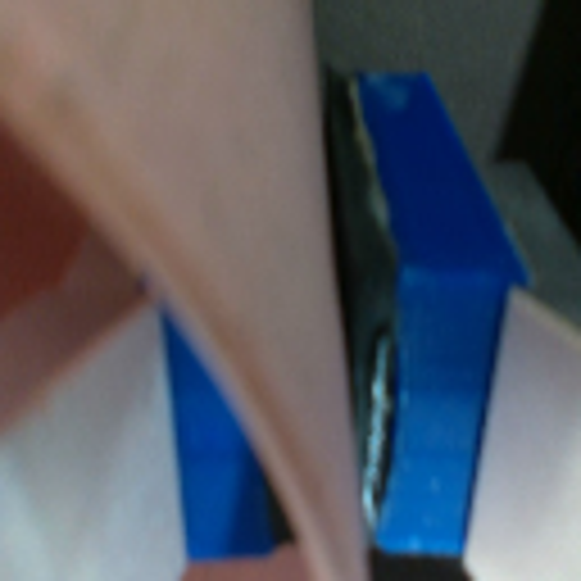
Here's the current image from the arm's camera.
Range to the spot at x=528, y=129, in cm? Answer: Depth: 34.9 cm.
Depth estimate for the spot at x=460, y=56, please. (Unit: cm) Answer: Roughly 32.8 cm.
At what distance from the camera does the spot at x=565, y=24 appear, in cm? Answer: I'd estimate 33.7 cm.
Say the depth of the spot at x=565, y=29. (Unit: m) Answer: It's about 0.337 m away.
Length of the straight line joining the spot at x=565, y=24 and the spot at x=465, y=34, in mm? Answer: approx 66 mm
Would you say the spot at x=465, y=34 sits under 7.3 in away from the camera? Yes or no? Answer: No.
